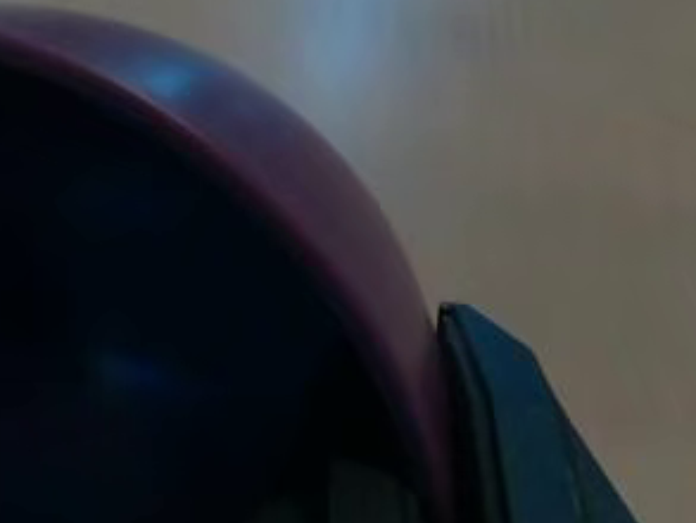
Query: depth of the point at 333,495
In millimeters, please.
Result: The point at 333,495 sits about 74 mm away.
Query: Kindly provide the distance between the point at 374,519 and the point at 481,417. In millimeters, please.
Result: Just about 13 mm.
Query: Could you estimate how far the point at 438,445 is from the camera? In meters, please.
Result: Close to 0.078 m.
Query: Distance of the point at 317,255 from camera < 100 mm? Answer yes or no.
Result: Yes.
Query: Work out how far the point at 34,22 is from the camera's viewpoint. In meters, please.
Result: About 0.074 m from the camera.
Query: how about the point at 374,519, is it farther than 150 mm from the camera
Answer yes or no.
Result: No.
